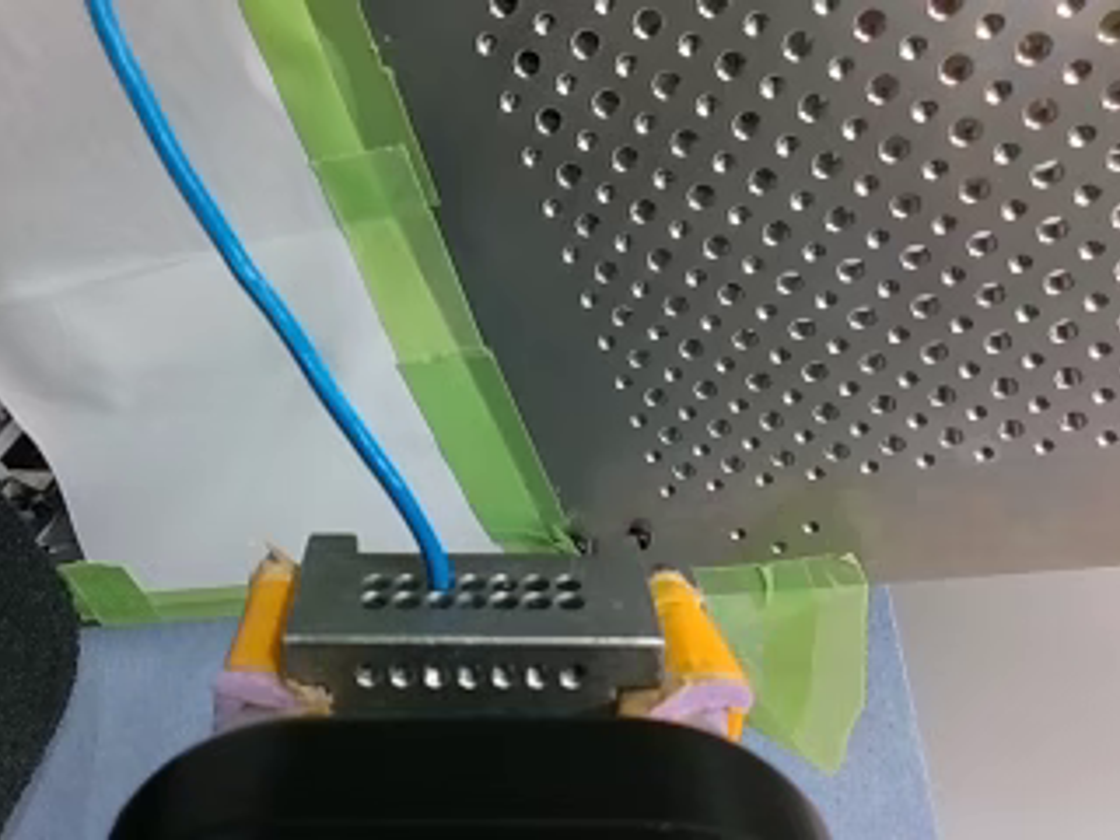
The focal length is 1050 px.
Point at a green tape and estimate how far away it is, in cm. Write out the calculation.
Location: (785, 603)
Endpoints: (778, 560), (798, 755)
Size in the image = √((798 − 778)² + (755 − 560)²) = 196 px
Physical size ≈ 8.2 cm
Depth = focal length × physical size ÷ size in the image = 1050 × 8.2 ÷ 196 = 43.9 cm
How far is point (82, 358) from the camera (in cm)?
52.1
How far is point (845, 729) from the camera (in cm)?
44.3
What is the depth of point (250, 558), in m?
0.575
